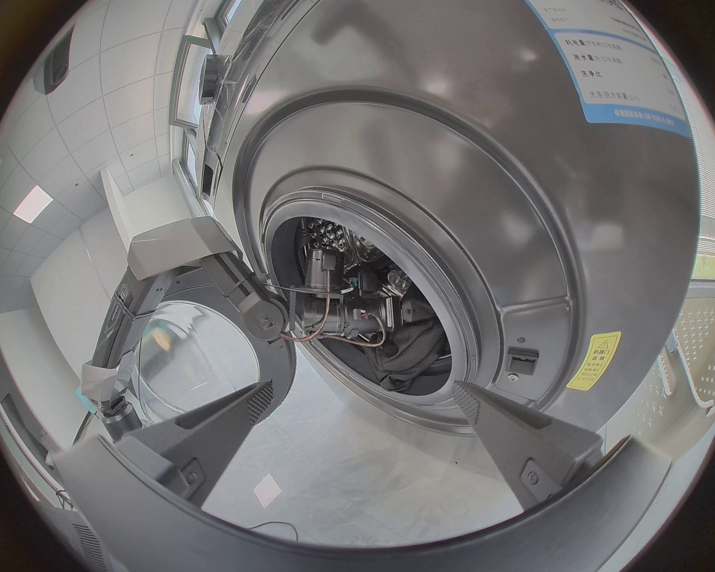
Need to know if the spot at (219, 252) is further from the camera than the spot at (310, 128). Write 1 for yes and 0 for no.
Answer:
1
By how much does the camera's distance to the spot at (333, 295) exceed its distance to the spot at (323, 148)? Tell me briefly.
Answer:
The spot at (333, 295) is farther by 12.8 centimetres.
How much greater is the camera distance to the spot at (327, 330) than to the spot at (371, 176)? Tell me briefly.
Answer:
The gap is 13.9 centimetres.
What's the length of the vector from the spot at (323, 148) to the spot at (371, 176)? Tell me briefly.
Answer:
The distance is about 4.1 centimetres.
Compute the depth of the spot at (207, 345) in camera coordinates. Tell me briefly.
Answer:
About 31.6 centimetres.
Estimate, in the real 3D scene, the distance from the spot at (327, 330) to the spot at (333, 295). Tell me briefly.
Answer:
It comes to 4.6 centimetres.
